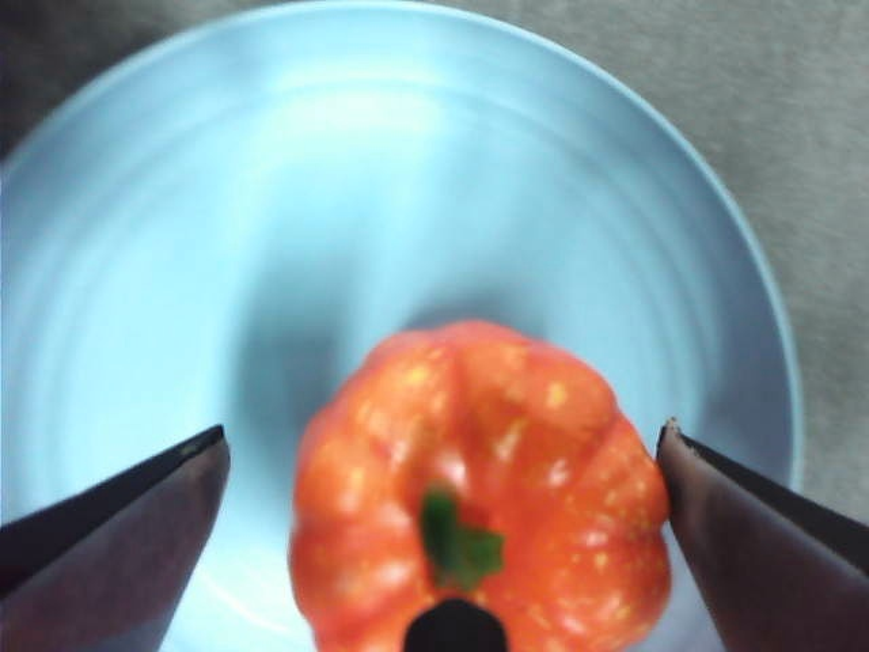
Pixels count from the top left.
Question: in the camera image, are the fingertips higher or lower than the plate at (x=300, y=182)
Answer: Lower

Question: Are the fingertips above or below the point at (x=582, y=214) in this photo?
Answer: Below

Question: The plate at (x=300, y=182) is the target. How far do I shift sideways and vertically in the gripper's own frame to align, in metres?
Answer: 0.038 m left, then 0.049 m up

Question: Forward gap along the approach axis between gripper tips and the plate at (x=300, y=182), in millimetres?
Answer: Approximately 50 mm

